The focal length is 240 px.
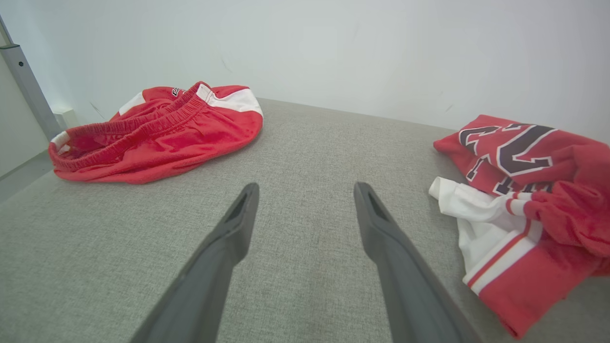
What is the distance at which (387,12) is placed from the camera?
1.697 ft

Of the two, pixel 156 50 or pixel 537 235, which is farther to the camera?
pixel 156 50

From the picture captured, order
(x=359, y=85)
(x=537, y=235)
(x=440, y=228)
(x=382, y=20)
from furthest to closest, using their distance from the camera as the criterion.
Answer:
(x=359, y=85)
(x=382, y=20)
(x=440, y=228)
(x=537, y=235)

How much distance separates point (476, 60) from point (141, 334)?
711 mm

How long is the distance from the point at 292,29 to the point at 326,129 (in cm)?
33.6

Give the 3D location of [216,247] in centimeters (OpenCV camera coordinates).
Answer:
(-2.8, 2.4, 7.3)

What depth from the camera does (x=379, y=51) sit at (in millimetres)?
557

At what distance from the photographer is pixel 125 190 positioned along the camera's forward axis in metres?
0.23

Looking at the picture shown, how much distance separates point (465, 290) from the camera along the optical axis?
0.576 feet

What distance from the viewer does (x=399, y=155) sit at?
31.7cm

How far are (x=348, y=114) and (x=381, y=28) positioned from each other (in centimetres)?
25.2

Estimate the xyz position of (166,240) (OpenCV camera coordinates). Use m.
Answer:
(-0.116, 0.058, 0.191)

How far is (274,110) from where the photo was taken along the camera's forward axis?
0.42 m

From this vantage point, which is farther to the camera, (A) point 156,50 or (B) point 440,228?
(A) point 156,50

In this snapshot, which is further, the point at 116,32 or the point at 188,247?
the point at 116,32

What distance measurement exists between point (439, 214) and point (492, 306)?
0.10 metres

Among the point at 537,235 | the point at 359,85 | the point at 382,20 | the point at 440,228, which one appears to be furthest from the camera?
the point at 359,85

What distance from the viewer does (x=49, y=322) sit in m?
0.14

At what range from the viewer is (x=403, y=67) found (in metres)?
0.57

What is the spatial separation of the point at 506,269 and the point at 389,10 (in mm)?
551

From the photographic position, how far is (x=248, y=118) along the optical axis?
0.31m

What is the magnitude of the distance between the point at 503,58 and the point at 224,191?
0.66 meters

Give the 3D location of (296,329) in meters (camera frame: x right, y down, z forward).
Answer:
(-0.006, 0.108, 0.153)
